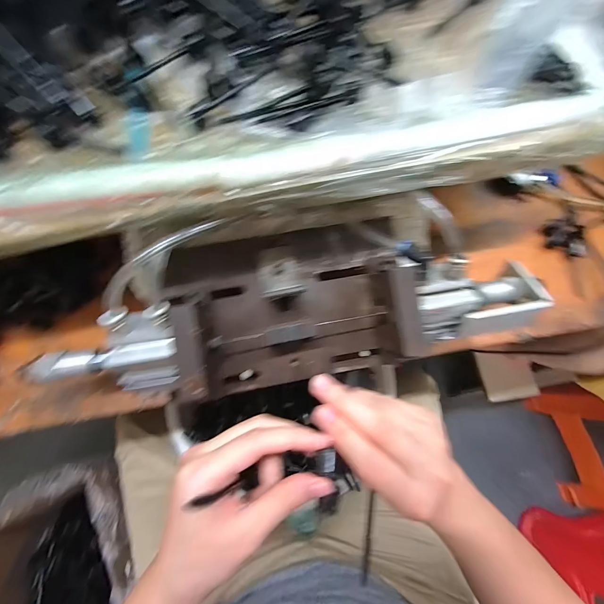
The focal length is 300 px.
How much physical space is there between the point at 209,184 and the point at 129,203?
0.056 meters

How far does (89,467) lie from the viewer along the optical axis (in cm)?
51.2

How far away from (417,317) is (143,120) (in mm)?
268

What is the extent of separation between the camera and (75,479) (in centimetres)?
50.3

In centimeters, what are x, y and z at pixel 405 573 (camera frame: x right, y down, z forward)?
(12.3, 32.2, 35.9)

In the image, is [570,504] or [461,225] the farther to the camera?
[570,504]

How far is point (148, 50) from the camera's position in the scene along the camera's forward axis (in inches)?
9.90

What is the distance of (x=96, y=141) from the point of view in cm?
23.3

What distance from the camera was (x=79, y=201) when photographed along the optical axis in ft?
0.665

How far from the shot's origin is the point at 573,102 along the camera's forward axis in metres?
0.240

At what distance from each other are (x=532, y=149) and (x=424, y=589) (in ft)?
1.541

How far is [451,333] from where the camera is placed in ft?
0.893

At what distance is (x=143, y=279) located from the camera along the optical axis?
222 mm

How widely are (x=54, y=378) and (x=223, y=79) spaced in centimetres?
27.9

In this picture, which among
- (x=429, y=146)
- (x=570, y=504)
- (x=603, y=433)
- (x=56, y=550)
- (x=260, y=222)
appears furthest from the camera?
(x=603, y=433)

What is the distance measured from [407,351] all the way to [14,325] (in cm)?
39.4

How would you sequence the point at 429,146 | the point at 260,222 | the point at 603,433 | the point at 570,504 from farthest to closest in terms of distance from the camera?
the point at 603,433
the point at 570,504
the point at 260,222
the point at 429,146

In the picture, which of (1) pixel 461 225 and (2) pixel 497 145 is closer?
(2) pixel 497 145

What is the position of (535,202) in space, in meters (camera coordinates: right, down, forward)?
(0.295, -0.126, 0.382)

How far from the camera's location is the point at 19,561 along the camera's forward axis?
590 millimetres

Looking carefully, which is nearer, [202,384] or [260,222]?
[202,384]

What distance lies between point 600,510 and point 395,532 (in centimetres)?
88.7

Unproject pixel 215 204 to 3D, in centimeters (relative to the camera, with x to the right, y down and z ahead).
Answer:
(-6.2, -7.0, 21.8)
